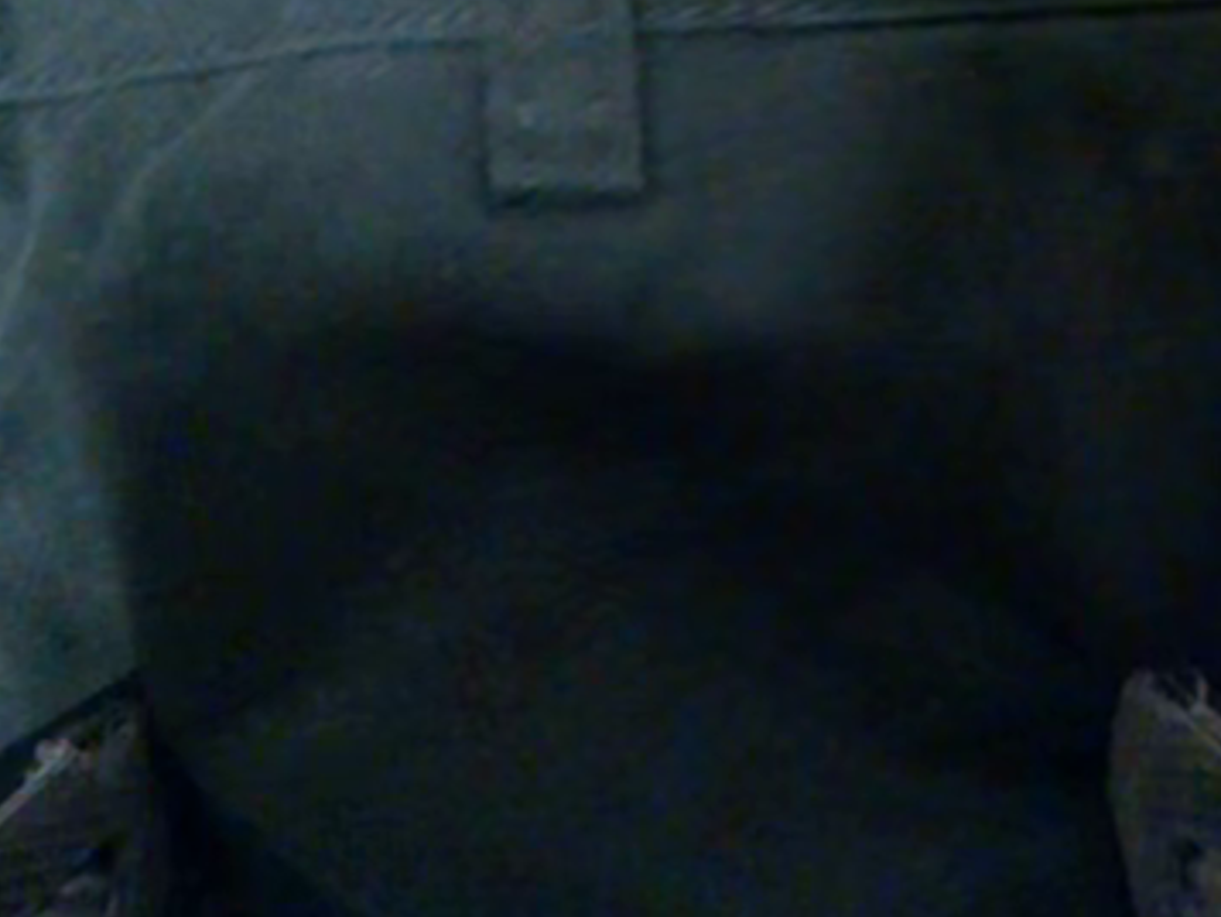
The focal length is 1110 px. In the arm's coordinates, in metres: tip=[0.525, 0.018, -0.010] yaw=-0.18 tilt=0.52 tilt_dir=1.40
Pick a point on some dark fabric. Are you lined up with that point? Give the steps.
Dark fabric: at (641, 525)
Spot straight below the gripper: (634, 761)
Error right in the picture ≈ 0.001 m
Error up in the picture ≈ 0.021 m
Picture right, in the arm's axes = (cos(yaw), sin(yaw)) = (cos(-0.18), sin(-0.18)) = (0.984, -0.179)
Picture up, in the arm's axes = (-sin(yaw), cos(yaw)) = (0.179, 0.984)
Move = error right × picture right + error up × picture up = 0.001 × (0.984, -0.179) + 0.021 × (0.179, 0.984) = (0.005, 0.020) m
Target = tip + move = (0.525, 0.018) + (0.005, 0.020) = (0.530, 0.038) m
Length of the move = √(0.005² + 0.020²) = 0.021 m
Lined up (within 0.02 m)? 0.021 ≥ 0.02, so no
